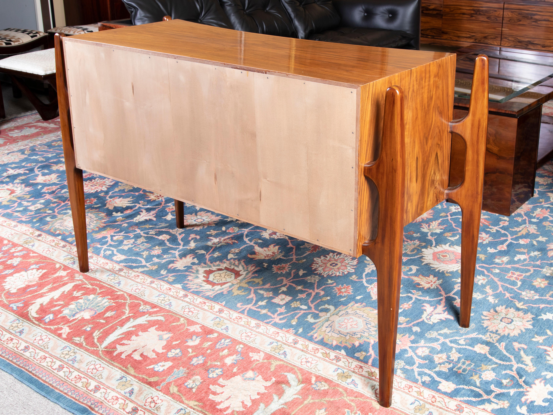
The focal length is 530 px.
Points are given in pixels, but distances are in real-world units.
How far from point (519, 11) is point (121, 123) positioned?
4.01 m

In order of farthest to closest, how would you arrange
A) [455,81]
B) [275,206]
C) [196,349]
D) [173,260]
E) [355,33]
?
[355,33] → [455,81] → [173,260] → [196,349] → [275,206]

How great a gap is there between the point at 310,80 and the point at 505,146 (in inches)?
55.2

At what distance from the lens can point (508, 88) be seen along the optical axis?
2312mm

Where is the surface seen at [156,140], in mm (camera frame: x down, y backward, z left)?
(-182, -1450, 327)

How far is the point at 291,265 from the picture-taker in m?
1.89

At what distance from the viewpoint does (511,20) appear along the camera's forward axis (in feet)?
14.6

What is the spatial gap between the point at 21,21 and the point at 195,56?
4.39 metres

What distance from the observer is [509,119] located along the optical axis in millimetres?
2123

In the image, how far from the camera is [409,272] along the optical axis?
182cm

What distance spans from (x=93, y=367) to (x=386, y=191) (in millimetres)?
908

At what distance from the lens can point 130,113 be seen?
4.87 feet

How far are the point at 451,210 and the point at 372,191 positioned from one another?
1.29 m

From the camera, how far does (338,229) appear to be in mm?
1139

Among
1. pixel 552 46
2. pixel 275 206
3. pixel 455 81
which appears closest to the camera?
pixel 275 206

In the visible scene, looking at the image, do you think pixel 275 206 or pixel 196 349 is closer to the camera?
pixel 275 206

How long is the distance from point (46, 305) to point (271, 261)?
0.76 meters

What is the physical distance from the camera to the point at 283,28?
3496 millimetres

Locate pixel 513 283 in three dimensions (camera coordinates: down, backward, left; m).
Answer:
(0.25, -1.74, -0.78)

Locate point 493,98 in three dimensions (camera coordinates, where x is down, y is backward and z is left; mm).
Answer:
(-449, -2182, -894)

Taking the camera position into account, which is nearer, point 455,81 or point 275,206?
point 275,206

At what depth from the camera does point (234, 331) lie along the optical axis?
1.54 m

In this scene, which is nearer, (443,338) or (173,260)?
(443,338)
